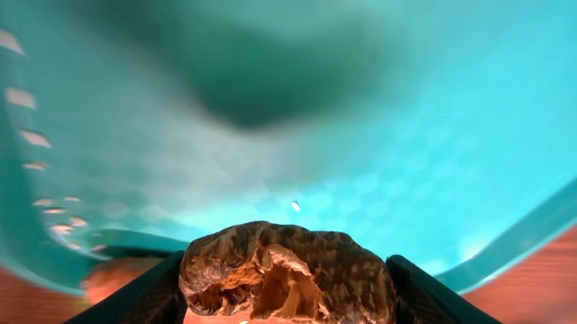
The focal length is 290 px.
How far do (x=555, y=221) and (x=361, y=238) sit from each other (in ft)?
0.405

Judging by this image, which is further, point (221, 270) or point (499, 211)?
point (499, 211)

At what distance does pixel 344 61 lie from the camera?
0.105m

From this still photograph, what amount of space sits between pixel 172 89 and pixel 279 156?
0.051 meters

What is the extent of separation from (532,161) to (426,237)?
0.240 feet

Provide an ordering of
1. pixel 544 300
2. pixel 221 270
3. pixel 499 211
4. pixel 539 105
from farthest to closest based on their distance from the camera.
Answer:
pixel 544 300 > pixel 499 211 > pixel 539 105 > pixel 221 270

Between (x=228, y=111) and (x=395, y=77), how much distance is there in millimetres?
65

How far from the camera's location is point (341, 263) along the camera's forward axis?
2.95 inches

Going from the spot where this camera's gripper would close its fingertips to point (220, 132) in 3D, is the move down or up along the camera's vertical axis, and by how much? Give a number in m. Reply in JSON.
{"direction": "up", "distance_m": 0.046}

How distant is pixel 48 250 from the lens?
144mm

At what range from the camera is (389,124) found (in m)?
0.126

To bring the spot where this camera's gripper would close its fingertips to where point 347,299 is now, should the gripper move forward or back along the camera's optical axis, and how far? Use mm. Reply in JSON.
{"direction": "back", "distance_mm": 25}

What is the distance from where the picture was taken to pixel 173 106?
0.354 feet

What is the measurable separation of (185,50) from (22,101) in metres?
0.059

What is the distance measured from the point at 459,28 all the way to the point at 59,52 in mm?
132

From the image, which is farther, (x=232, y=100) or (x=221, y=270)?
(x=232, y=100)

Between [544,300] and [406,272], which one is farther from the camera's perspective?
[544,300]

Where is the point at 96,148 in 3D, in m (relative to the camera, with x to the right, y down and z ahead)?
(-0.076, -0.006, 0.115)

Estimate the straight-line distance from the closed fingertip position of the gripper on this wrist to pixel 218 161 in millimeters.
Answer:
55

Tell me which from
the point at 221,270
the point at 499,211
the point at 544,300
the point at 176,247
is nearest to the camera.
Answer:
the point at 221,270

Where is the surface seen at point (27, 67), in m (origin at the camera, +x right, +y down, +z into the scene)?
(-0.083, -0.030, 0.092)

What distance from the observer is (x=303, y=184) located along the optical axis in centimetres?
14.3

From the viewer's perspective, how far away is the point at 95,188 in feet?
0.421

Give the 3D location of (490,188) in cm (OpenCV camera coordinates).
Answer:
(11.5, 1.5, 16.5)

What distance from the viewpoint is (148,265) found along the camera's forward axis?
0.156 m

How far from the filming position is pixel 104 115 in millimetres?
106

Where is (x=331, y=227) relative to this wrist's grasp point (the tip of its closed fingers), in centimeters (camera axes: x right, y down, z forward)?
(2.5, 0.4, 7.4)
